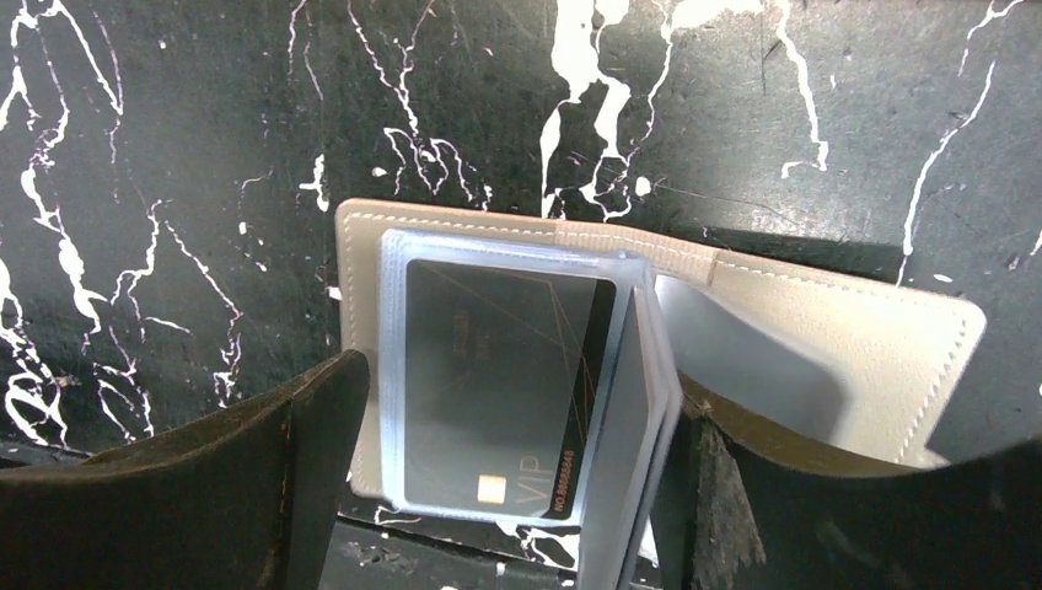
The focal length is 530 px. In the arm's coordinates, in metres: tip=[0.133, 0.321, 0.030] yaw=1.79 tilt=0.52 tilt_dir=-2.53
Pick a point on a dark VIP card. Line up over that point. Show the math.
Dark VIP card: at (504, 326)
Where the gripper would land: (493, 363)
Offset right in the image ≈ 0.004 m
Offset up in the image ≈ 0.014 m
Image right, in the arm's axes = (cos(yaw), sin(yaw)) = (cos(1.79), sin(1.79)) = (-0.217, 0.976)
Image up, in the arm's axes = (-sin(yaw), cos(yaw)) = (-0.976, -0.217)
Move = offset right × image right + offset up × image up = 0.004 × (-0.217, 0.976) + 0.014 × (-0.976, -0.217) = (-0.015, 0.001) m
New position = tip + move = (0.133, 0.321) + (-0.015, 0.001) = (0.118, 0.322) m
Distance to move = √((-0.015)² + 0.001²) = 0.015 m
Already lined up (within 0.02 m)? 0.015 < 0.02, so yes
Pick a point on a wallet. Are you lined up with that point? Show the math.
Wallet: at (895, 334)
Where the gripper would land: (493, 363)
Offset right in the image ≈ 0.105 m
Offset up in the image ≈ 0.012 m
Image right, in the arm's axes = (cos(yaw), sin(yaw)) = (cos(1.79), sin(1.79)) = (-0.217, 0.976)
Image up, in the arm's axes = (-sin(yaw), cos(yaw)) = (-0.976, -0.217)
Move = offset right × image right + offset up × image up = 0.105 × (-0.217, 0.976) + 0.012 × (-0.976, -0.217) = (-0.034, 0.100) m
New position = tip + move = (0.133, 0.321) + (-0.034, 0.100) = (0.099, 0.421) m
Distance to move = √((-0.034)² + 0.100²) = 0.106 m
Lined up (within 0.02 m)? 0.106 ≥ 0.02, so no
